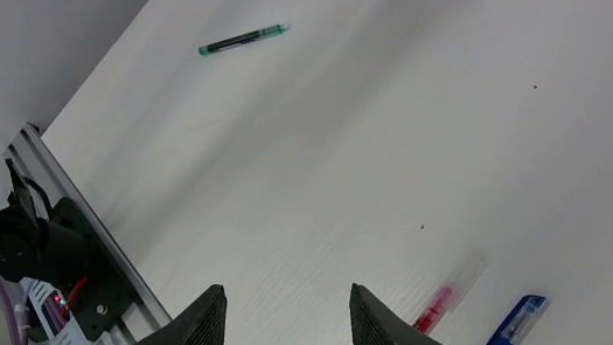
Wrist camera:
**Question:** How far to go forward till I'm level with the red pen near (436, 305)?
**Answer:** 0.09 m.

**Question:** Figure out the distance from the fingertips to the green pen near (244, 40).
**Answer:** 0.44 m.

**Question:** For the next grasp on the red pen near (436, 305), shift left or shift right?
**Answer:** Right.

**Question:** How much more must the gripper move forward for its fingers to be level with the blue pen near (509, 331)?
**Answer:** 0.06 m.

